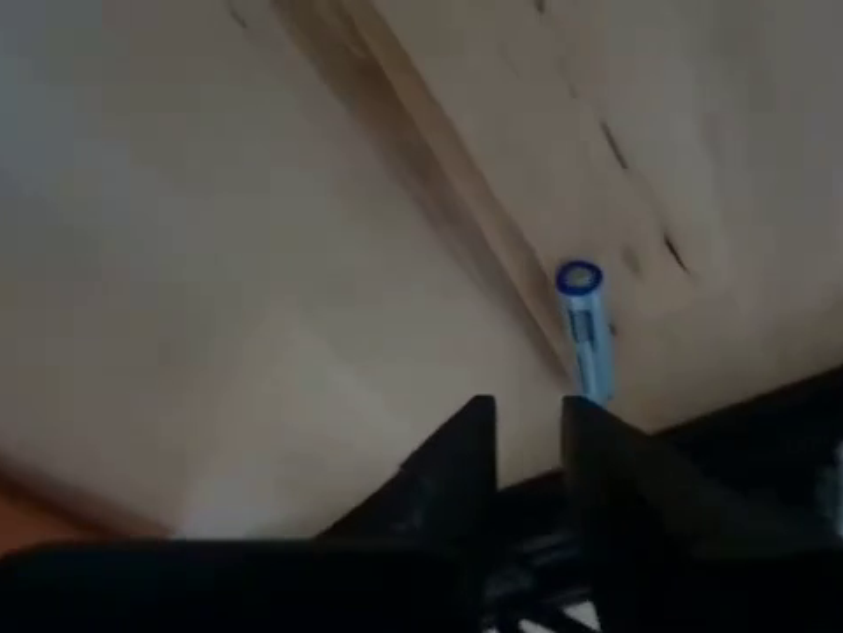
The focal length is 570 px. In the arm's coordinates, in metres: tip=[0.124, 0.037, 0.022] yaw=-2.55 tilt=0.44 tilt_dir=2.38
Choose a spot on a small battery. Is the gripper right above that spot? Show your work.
Small battery: pixel (578, 273)
Going straight down, the gripper lands at: (504, 297)
Offset right in the picture ≈ 0.017 m
Offset up in the picture ≈ 0.006 m
Picture right, in the arm's axes = (cos(yaw), sin(yaw)) = (cos(-2.55), sin(-2.55)) = (-0.830, -0.558)
Picture up, in the arm's axes = (-sin(yaw), cos(yaw)) = (0.558, -0.830)
Move = offset right · picture right + offset up · picture up = 0.017 · (-0.830, -0.558) + 0.006 · (0.558, -0.830) = (-0.011, -0.014) m
Goal = tip + move = (0.124, 0.037) + (-0.011, -0.014) = (0.113, 0.023) m
Length of the move = √((-0.011)² + (-0.014)²) = 0.018 m
Lined up (within 0.02 m)? 0.018 < 0.02, so yes
